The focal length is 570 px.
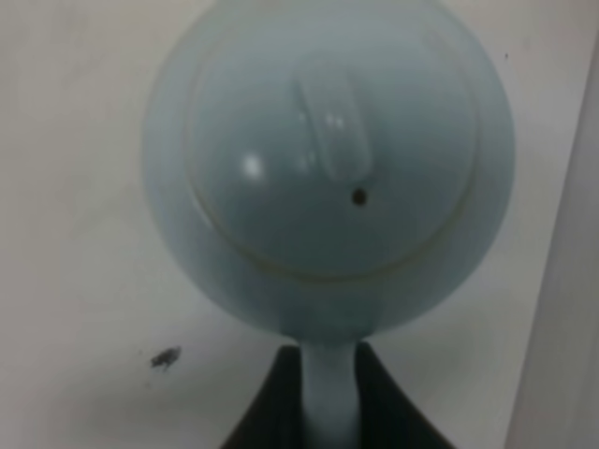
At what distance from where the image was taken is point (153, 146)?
0.18 meters

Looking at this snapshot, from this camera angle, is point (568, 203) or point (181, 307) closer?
point (181, 307)

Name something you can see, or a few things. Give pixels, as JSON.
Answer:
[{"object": "teapot", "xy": [328, 167]}]

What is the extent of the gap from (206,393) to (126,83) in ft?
0.37

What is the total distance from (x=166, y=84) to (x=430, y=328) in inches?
6.33

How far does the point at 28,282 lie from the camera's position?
0.17 m

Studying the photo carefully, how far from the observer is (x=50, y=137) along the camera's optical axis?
6.46 inches

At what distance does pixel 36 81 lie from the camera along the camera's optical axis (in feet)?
0.52

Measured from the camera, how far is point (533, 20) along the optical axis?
24.8 cm

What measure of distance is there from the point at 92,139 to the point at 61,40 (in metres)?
0.03

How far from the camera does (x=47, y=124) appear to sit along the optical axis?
16.3 centimetres

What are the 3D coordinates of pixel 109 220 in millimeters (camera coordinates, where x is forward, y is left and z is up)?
(177, 59, 2)

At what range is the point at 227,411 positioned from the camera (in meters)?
0.21

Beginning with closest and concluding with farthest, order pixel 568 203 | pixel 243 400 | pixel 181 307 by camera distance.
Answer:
pixel 181 307 → pixel 243 400 → pixel 568 203

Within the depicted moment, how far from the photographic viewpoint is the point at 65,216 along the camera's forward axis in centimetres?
17.1

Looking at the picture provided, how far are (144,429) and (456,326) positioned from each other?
0.486 feet

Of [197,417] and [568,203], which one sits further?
[568,203]

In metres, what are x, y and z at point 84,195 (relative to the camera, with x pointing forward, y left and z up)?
(0.172, 0.065, 0.009)
